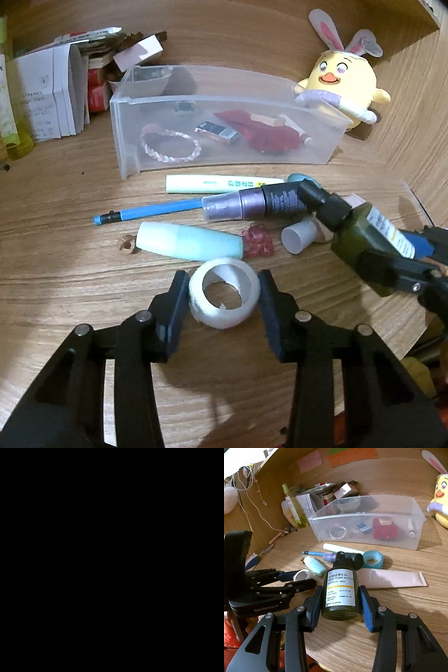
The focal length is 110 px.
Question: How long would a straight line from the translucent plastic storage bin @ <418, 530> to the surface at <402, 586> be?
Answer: Somewhere around 10 cm.

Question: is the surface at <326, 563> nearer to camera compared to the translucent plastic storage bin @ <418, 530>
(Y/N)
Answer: N.

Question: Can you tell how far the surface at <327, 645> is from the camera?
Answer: Close to 11 cm.

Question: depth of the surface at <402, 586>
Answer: Looks like 13 cm.

